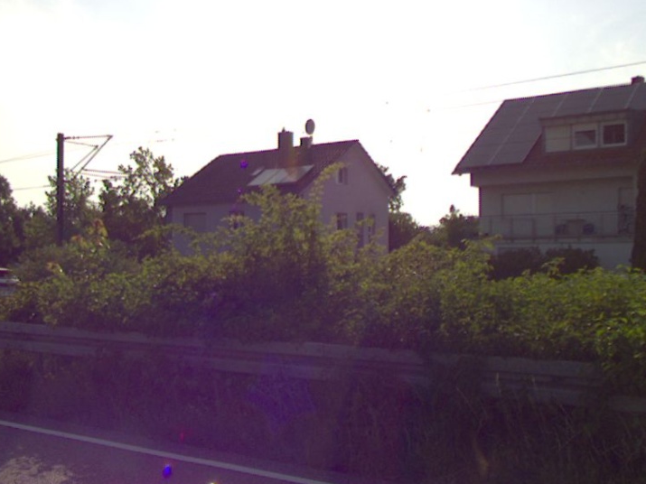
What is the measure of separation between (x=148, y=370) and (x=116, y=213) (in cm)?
7106

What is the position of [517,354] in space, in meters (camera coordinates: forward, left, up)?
(6.31, -1.30, -0.74)

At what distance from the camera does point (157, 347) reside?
8123 millimetres

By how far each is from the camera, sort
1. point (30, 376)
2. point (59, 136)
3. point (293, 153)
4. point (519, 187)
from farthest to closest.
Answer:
1. point (293, 153)
2. point (519, 187)
3. point (59, 136)
4. point (30, 376)

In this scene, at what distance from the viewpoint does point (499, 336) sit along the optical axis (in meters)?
6.39

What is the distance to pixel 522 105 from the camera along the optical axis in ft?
158

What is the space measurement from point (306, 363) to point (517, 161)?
37.3 m

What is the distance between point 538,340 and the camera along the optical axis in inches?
244

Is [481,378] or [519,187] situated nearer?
[481,378]

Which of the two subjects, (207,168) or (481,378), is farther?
(207,168)

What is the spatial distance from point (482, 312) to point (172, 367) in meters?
2.87

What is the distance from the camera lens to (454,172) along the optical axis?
4473 centimetres

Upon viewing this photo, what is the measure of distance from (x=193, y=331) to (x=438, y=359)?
222 centimetres

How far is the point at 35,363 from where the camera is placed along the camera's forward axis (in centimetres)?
1008

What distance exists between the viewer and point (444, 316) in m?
6.94

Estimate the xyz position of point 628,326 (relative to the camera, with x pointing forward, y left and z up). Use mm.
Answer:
(5915, -1883, -512)

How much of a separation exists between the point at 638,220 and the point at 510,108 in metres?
10.4

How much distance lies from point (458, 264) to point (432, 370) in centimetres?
200

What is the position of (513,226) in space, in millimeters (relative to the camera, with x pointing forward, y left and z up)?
(44423, -8948, 728)

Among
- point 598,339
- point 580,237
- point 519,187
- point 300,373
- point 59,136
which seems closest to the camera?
point 598,339

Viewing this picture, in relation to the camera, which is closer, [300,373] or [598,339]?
[598,339]

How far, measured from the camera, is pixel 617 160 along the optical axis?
40260mm

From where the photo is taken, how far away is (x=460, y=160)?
45.0 meters
